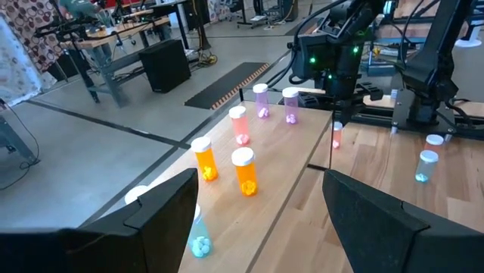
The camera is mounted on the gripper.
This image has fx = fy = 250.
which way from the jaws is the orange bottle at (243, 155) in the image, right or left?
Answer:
left
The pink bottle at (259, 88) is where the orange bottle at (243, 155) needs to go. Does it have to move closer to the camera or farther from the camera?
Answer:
farther
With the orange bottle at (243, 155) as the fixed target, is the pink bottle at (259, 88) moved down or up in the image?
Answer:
down
